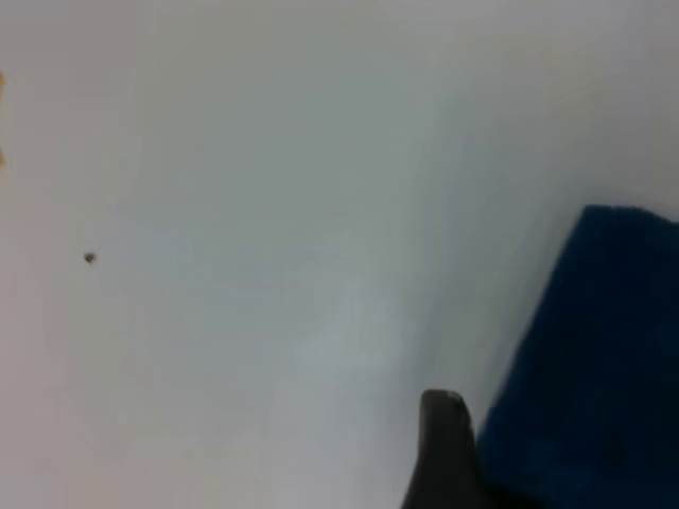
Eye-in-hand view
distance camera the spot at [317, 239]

about 235 millimetres

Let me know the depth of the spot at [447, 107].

about 234 millimetres

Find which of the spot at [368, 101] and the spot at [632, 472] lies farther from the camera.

the spot at [368, 101]

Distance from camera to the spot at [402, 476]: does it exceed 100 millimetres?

yep

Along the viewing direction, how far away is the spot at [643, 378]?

about 205 millimetres

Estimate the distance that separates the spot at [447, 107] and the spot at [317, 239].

about 67 millimetres

